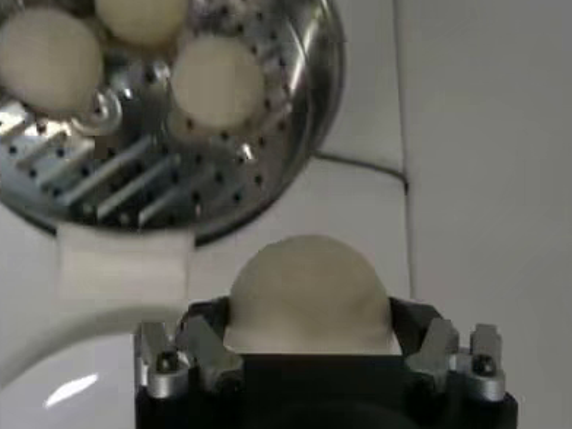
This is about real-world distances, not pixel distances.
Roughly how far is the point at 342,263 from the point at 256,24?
282mm

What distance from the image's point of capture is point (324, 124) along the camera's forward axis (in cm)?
34.1

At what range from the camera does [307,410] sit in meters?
0.139

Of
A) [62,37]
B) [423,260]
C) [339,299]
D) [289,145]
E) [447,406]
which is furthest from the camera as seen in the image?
[423,260]

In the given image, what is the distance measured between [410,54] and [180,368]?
582mm

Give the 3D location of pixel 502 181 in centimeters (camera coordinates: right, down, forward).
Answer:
(27.8, -4.2, 61.1)

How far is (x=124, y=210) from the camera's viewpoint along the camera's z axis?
0.368 m

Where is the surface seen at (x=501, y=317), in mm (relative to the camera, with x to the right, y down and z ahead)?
(255, 122, 568)

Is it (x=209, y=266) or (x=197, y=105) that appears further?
(x=209, y=266)

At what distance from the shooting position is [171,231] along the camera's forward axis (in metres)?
0.368

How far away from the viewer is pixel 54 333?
18.43 inches

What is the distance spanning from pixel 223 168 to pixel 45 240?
0.222 metres

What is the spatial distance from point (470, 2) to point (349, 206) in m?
0.359

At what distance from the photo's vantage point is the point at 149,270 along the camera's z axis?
1.186 feet

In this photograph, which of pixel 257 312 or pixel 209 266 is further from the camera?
pixel 209 266

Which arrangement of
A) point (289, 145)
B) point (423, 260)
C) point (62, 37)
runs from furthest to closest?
1. point (423, 260)
2. point (289, 145)
3. point (62, 37)

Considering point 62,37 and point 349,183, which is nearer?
point 62,37

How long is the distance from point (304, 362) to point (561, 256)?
1.846 ft

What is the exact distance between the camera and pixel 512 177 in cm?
61.6

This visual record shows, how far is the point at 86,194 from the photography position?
36.3 cm

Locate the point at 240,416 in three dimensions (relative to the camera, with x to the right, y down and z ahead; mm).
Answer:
(-13, 57, 137)

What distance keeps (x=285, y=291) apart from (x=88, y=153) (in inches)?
9.03

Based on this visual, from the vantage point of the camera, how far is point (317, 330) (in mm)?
212
